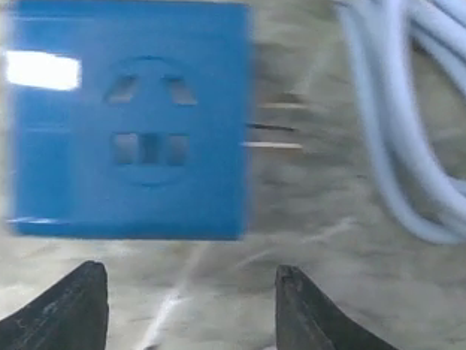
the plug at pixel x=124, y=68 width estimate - 5.5 cm
